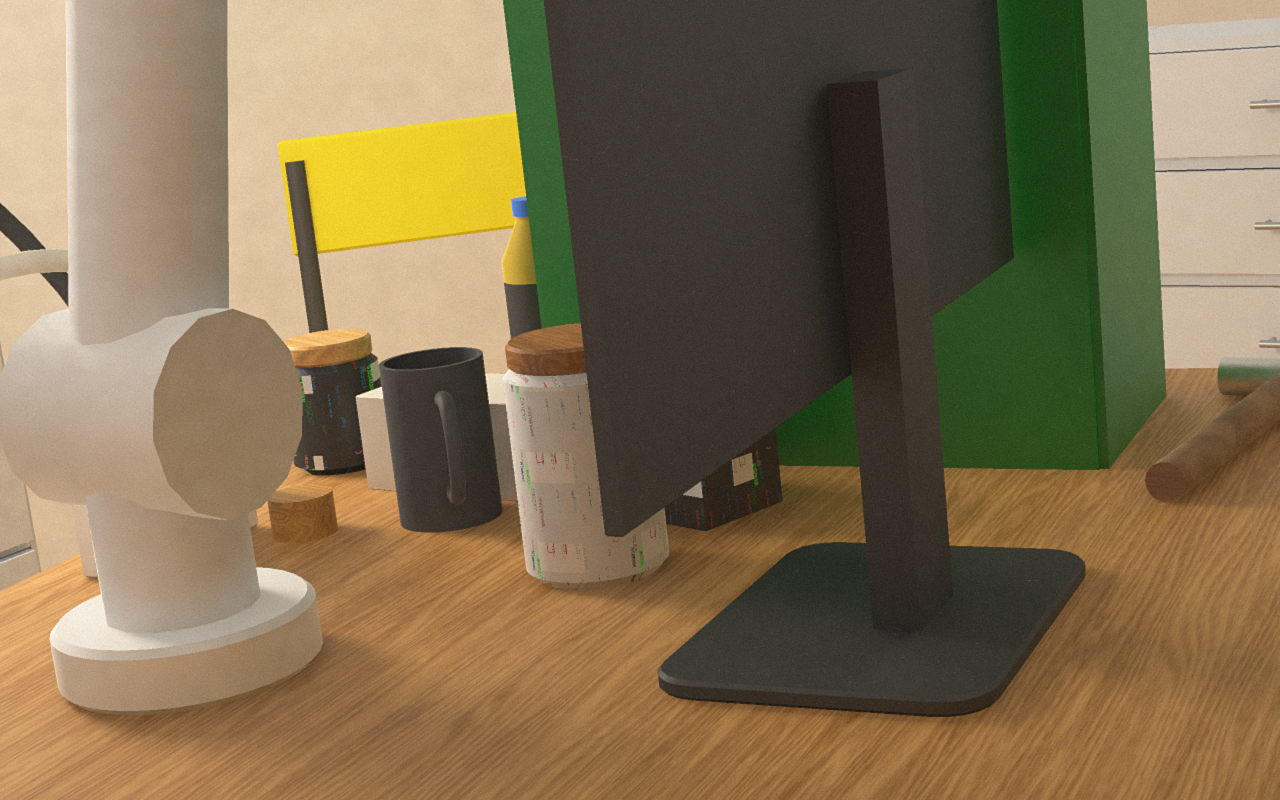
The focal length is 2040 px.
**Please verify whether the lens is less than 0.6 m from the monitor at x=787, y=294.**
No

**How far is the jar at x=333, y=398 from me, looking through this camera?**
1.46 m

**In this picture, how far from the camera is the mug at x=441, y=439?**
1.29 m

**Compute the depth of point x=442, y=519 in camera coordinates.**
1.30 m

